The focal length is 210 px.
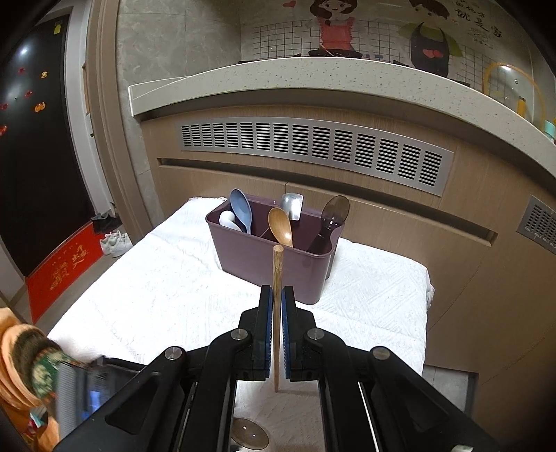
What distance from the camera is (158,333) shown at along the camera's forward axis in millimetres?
255

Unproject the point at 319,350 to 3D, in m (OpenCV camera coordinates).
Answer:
(0.016, 0.043, 0.071)

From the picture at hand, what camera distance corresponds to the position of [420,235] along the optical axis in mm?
320

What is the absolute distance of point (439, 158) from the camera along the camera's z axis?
0.239 metres

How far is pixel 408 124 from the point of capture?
0.239m

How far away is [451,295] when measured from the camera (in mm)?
335

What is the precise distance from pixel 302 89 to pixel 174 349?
36.0 centimetres

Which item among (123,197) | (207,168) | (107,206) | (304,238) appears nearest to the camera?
(304,238)

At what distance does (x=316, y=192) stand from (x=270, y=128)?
0.477ft

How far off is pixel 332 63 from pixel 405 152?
16.9 centimetres

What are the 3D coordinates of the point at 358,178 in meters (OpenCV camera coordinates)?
(0.135, -0.094, 0.329)

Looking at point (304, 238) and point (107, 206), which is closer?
point (304, 238)

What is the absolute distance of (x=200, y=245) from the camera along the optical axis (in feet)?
1.329

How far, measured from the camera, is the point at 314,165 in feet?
1.169

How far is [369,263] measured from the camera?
35.2 centimetres

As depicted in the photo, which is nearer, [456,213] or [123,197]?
[456,213]

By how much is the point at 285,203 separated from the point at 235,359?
0.260m

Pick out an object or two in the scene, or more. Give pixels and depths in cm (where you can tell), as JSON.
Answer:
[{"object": "dark translucent spoon", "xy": [334, 212], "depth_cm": 26.9}, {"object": "metal utensil", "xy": [292, 205], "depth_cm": 30.6}, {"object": "wooden spoon", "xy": [280, 226], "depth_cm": 29.1}, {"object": "caddy", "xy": [264, 257], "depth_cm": 27.7}, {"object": "wooden chopstick", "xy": [277, 275]}, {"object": "blue spoon", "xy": [242, 212], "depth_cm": 34.4}]
